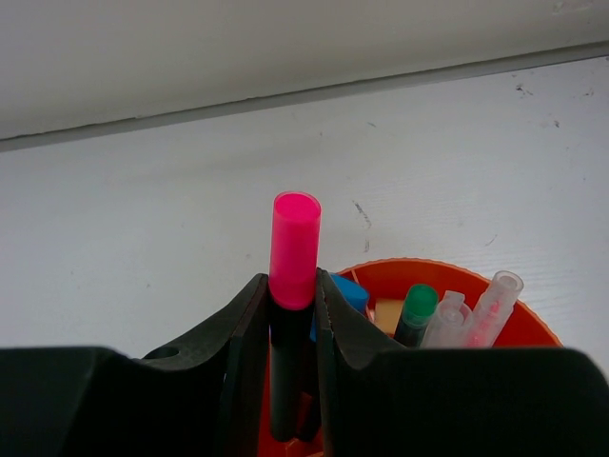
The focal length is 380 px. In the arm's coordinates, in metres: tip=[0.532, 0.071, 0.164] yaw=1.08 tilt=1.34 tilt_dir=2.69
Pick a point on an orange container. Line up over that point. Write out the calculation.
Orange container: at (387, 278)
Spot straight below the gripper: (293, 279)
Offset right in the image ≈ 0.040 m
Offset up in the image ≈ 0.012 m
Image right, in the arm's axes = (cos(yaw), sin(yaw)) = (cos(1.08), sin(1.08)) = (0.471, 0.882)
Image up, in the arm's axes = (-sin(yaw), cos(yaw)) = (-0.882, 0.471)
Move = offset right × image right + offset up × image up = 0.040 × (0.471, 0.882) + 0.012 × (-0.882, 0.471) = (0.008, 0.041) m
Goal = tip + move = (0.532, 0.071) + (0.008, 0.041) = (0.540, 0.112) m
Distance to move = √(0.008² + 0.041²) = 0.042 m
Lined up to begin with (within 0.02 m)? 0.042 ≥ 0.02, so no
